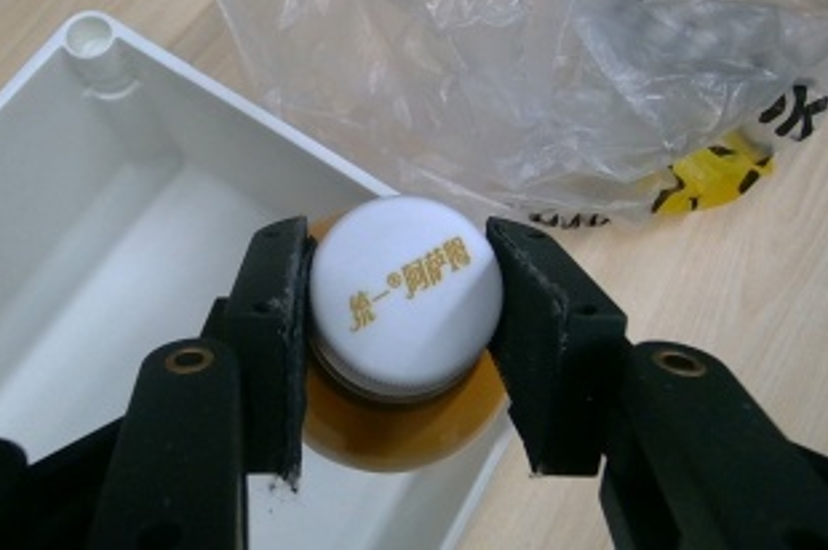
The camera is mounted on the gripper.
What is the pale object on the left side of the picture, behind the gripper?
A white tray or box
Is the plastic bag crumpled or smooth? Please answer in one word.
Crumpled
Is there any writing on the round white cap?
Yes, the cap has gold-coloured characters printed on it.
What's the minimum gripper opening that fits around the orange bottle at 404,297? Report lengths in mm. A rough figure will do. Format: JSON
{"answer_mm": 27}
